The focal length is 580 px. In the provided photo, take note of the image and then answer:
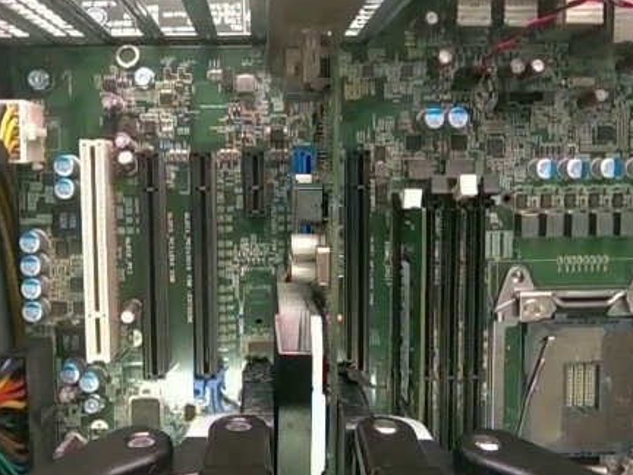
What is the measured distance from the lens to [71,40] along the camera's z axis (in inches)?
8.26

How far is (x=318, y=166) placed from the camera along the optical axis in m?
0.23

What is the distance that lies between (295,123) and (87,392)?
136mm

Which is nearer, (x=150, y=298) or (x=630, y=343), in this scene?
(x=150, y=298)

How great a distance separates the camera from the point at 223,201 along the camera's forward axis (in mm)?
230

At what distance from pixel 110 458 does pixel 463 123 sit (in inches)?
7.08

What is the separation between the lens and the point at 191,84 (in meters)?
0.22

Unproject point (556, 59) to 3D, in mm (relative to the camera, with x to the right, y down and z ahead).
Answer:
(97, -73, 236)

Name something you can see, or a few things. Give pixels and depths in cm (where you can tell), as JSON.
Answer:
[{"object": "gpu", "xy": [299, 386]}, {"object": "motherboard", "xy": [510, 106], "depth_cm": 23.6}]

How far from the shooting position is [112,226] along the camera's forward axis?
8.76 inches

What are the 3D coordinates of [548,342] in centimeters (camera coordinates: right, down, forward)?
(9.6, 4.3, 24.9)

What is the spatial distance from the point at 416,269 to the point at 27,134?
0.520 ft

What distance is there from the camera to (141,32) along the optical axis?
20.7 cm

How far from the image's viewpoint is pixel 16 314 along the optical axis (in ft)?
0.74

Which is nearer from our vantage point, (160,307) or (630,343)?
(160,307)

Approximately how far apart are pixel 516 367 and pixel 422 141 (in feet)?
0.33

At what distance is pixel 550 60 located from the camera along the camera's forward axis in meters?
0.24
